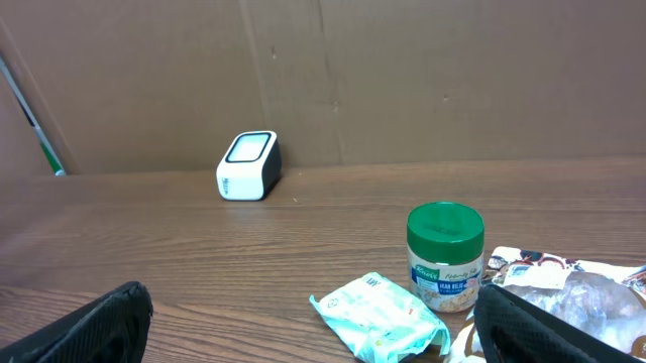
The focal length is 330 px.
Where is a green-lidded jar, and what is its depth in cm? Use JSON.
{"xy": [445, 237], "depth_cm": 27.4}
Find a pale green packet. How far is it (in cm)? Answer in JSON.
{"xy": [380, 319], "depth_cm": 27.9}
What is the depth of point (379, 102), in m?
0.583
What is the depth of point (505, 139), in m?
0.552
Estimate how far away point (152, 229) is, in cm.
53.6
